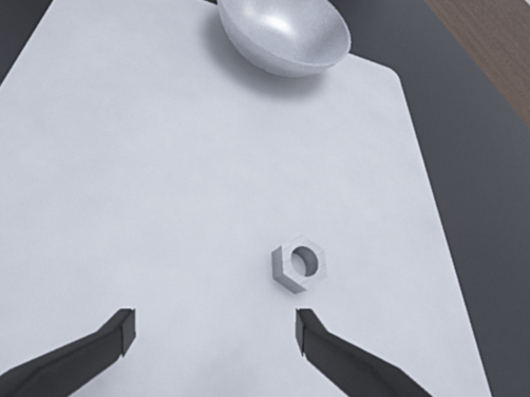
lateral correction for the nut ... Right: 7.1 cm.
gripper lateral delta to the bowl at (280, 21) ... Right: 6.7 cm.
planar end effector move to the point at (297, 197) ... Right: 6.8 cm; up: 4.5 cm.
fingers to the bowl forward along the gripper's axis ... 27.4 cm.
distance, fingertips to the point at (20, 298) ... 13.1 cm.
